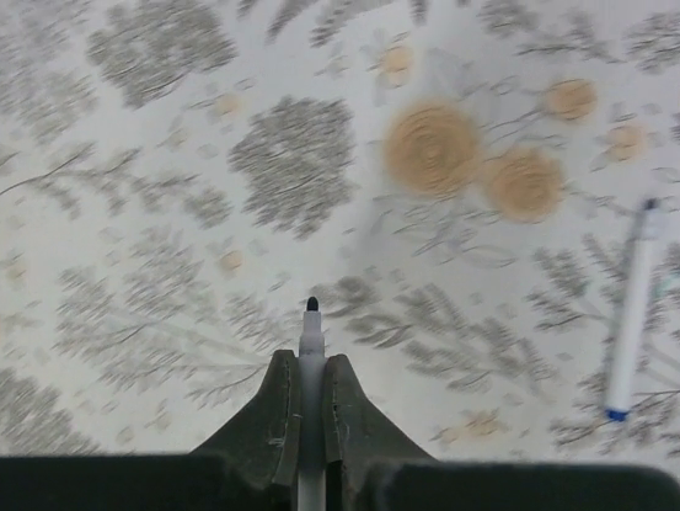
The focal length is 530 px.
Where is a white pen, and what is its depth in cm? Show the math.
Position in the image: (648, 233)
Opposite edges: (614, 420), (654, 199)
Size in pixels = √((654 − 614)² + (420 − 199)²) = 225 px
True size ≈ 8.8 cm
Distance = focal length × true size / size in pixels = 530 × 8.8 / 225 = 20.7 cm
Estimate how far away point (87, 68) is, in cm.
26.0
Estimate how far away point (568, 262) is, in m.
0.215
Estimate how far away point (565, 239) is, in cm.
21.5
